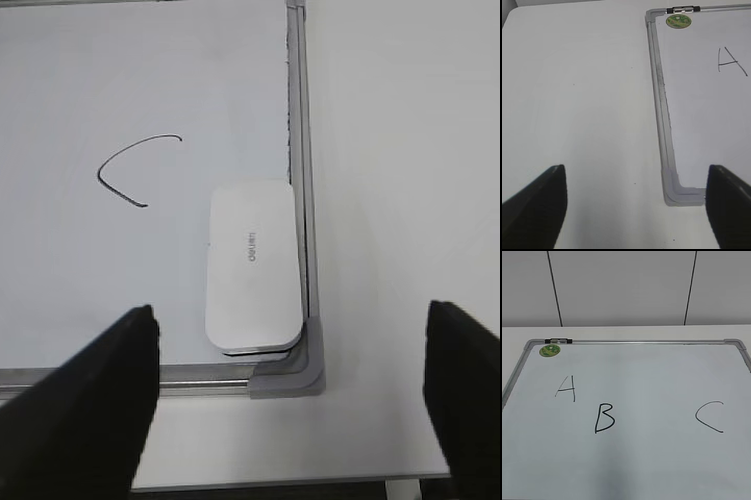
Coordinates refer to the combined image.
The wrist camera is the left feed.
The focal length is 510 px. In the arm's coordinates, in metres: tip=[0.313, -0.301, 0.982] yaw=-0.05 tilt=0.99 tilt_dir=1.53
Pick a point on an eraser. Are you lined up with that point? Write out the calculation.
Eraser: pixel (251, 267)
Where the gripper would land if lowered vertically: (289, 467)
Error right in the image: about -0.024 m
Error up in the image: about 0.119 m
Image right, in the arm's axes = (cos(yaw), sin(yaw)) = (cos(-0.05), sin(-0.05)) = (0.999, -0.050)
Image up, in the arm's axes = (-sin(yaw), cos(yaw)) = (0.050, 0.999)
Move = error right * image right + error up * image up = -0.024 * (0.999, -0.050) + 0.119 * (0.050, 0.999) = (-0.018, 0.120) m
Target = tip + move = (0.313, -0.301) + (-0.018, 0.120) = (0.295, -0.181) m
Distance to move = sqrt((-0.018)^2 + 0.120^2) = 0.121 m
Lined up (within 0.02 m)? 0.121 >= 0.02, so no
